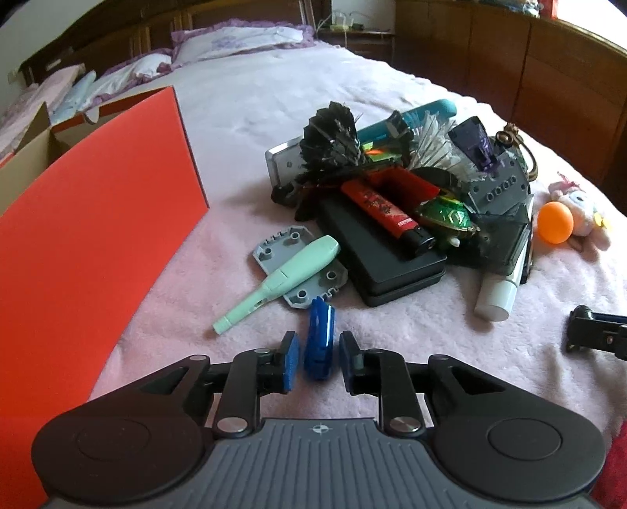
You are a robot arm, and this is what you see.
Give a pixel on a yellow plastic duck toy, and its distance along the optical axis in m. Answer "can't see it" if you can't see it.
can't see it
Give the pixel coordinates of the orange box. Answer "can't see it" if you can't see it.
(90,204)
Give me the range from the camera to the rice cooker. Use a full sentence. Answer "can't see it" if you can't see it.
can't see it
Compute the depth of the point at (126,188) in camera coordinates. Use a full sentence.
The camera sees the point at (126,188) at a depth of 0.160 metres.
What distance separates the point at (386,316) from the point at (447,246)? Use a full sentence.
The segment joining the point at (386,316) and the point at (447,246) has a length of 0.065 metres.
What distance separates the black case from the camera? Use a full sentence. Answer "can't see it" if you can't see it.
The z-distance from the camera to the black case is 0.186 metres.
